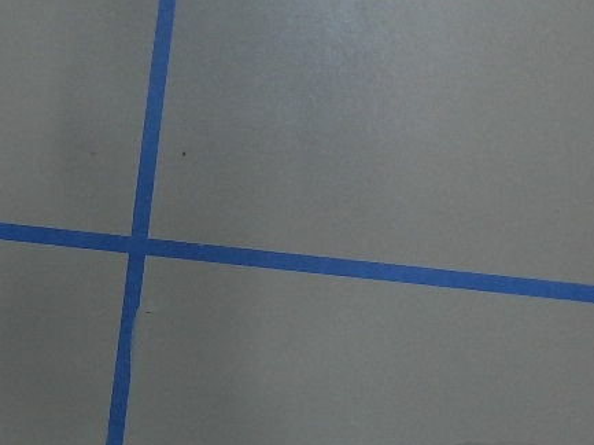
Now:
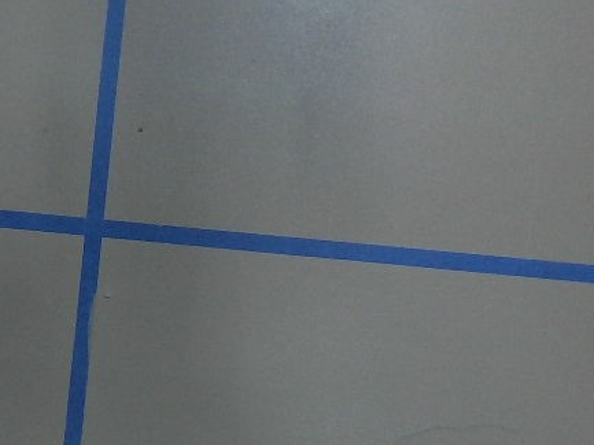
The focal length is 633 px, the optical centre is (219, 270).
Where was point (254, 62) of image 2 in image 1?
[293, 91]
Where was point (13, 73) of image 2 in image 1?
[63, 98]
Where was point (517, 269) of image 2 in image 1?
[545, 291]
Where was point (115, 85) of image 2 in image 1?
[161, 111]
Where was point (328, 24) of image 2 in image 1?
[364, 55]
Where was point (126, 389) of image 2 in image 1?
[167, 401]
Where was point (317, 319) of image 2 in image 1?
[351, 336]
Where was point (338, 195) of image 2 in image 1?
[372, 218]
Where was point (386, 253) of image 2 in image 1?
[418, 274]
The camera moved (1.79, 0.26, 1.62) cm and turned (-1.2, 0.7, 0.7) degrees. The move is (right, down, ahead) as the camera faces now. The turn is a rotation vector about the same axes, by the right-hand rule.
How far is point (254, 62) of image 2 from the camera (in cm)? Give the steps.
Same point in image 1: (293, 91)
Lens distortion: small
Corrected for the turn = (293, 91) rotated by (1.2, -0.7, -0.7) degrees = (283, 76)
Shift in x = 283 − 254 = 29 px
Pixels from centre = 283 − 219 = 64 px
Depth = (focal length × move right − pixels from centre × move ahead) ÷ shift = (633 × 1.79 − 64 × 1.62) ÷ 29 = (1133.07 − 103.68) ÷ 29 = 1029.39 ÷ 29 = 35.5 cm
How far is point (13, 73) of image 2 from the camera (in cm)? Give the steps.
Same point in image 1: (63, 98)
Lens distortion: small
Corrected for the turn = (63, 98) rotated by (1.2, -0.7, -0.7) degrees = (52, 85)
Shift in x = 52 − 13 = 39 px
Pixels from centre = 52 − 219 = -167 px
Depth = (focal length × move right − pixels from centre × move ahead) ÷ shift = (633 × 1.79 − (-167) × 1.62) ÷ 39 = (1133.07 − (-270.54)) ÷ 39 = 1403.61 ÷ 39 = 36.0 cm
